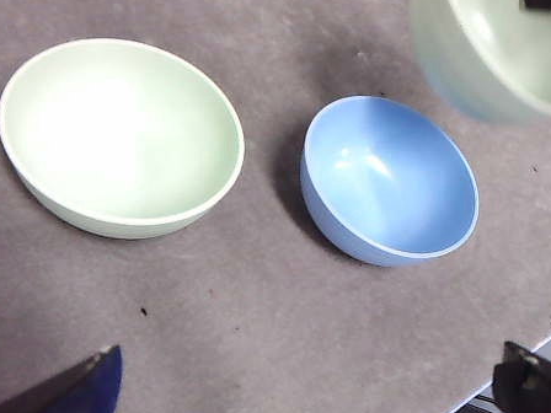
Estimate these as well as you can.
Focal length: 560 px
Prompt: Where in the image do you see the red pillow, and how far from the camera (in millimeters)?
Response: This photo doesn't show any red pillow.

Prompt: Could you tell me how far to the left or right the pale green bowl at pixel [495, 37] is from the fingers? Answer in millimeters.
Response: 139 mm right.

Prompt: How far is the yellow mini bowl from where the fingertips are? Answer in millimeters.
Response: The camera can't see the yellow mini bowl from here.

